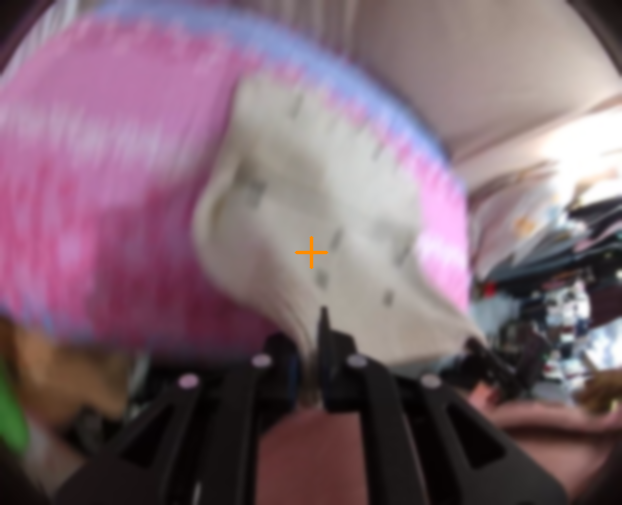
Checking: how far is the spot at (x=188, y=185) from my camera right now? 26.8 cm
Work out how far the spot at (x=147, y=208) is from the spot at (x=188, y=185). 6.2 cm
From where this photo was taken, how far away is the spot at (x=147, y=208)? 24.5 cm
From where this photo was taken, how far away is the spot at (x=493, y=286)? 264.8 cm
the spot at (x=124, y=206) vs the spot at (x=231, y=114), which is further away the spot at (x=231, y=114)
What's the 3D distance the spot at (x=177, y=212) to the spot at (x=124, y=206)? 7.5 cm
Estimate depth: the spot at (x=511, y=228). 71.2 cm
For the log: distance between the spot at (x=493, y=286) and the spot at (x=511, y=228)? 269.9 cm
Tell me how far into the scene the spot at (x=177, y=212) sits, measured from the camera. 26.4 cm
